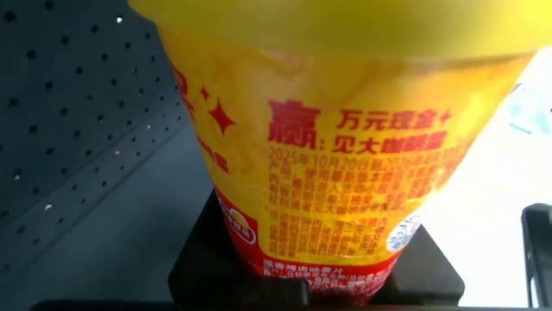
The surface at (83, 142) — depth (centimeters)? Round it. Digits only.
25
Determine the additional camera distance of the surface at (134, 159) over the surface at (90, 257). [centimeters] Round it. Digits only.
6
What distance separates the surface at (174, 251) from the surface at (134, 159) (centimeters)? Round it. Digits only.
12
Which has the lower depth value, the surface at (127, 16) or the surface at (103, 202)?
surface at (127, 16)
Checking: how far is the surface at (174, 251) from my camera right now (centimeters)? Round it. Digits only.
29
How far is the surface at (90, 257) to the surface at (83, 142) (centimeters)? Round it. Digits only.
11
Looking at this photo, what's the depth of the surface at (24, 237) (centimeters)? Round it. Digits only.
24
